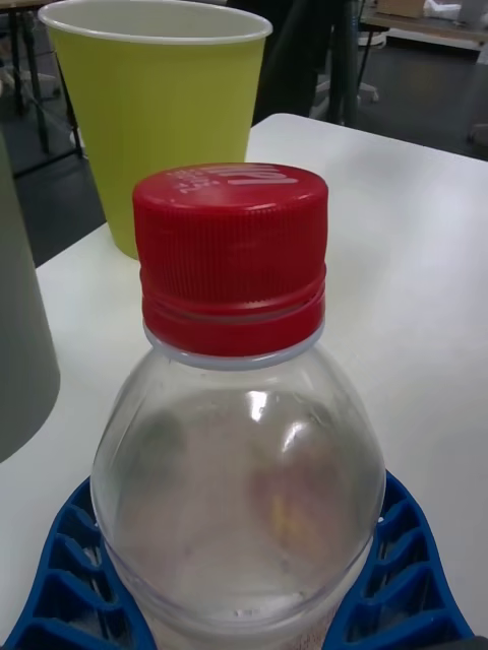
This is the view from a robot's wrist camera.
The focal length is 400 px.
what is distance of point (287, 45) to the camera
126.4 centimeters
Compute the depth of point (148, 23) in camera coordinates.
43.7 centimeters
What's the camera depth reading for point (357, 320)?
42.9 centimeters
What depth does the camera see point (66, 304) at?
42.0 centimeters
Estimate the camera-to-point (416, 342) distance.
41.0 centimeters
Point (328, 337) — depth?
40.7 centimeters
